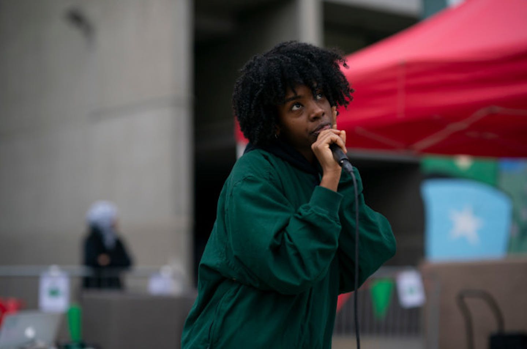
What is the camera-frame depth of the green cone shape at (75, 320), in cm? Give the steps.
Opposite edges: (74, 303), (74, 342)
Physical size across the line of sight ≈ 30.8 cm
Size in pixels = 342 - 303 = 39 px
Focal length ≈ 710 px
Distance from the camera = focal length × physical size / size in pixels = 710 × 30.8 / 39 = 560.7 cm
